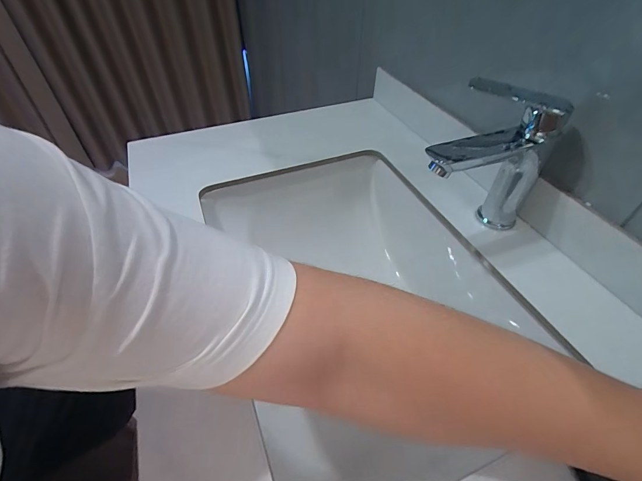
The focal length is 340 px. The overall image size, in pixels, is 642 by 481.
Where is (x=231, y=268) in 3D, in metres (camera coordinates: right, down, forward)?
(-0.053, 0.017, 0.201)

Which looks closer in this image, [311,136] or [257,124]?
[257,124]

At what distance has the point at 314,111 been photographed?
0.700m

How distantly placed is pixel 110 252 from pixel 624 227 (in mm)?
462

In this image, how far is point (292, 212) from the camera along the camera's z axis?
1.888ft

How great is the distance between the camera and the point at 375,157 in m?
0.580

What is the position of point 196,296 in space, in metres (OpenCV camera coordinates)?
(-0.069, 0.031, 0.187)

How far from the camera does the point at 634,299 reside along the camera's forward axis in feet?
1.160

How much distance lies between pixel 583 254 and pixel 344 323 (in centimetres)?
33.9

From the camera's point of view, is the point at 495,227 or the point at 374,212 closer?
the point at 495,227

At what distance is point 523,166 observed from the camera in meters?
0.375

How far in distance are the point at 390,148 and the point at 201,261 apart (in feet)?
2.004

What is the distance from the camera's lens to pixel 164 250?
186 millimetres

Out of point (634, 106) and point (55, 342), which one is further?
point (634, 106)

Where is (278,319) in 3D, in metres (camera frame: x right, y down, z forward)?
(-0.025, 0.047, 0.200)

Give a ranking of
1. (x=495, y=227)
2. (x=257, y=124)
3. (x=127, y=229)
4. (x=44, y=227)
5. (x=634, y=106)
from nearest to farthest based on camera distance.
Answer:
(x=44, y=227), (x=127, y=229), (x=634, y=106), (x=495, y=227), (x=257, y=124)

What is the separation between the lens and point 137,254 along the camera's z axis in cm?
17.9

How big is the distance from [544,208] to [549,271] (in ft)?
0.293

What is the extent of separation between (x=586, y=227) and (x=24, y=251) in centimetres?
48.5

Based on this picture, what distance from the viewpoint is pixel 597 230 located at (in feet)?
1.216

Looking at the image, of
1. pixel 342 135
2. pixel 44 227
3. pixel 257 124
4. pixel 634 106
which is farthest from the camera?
pixel 342 135

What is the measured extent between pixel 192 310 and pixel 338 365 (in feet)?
0.299

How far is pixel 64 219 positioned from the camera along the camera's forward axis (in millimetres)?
162
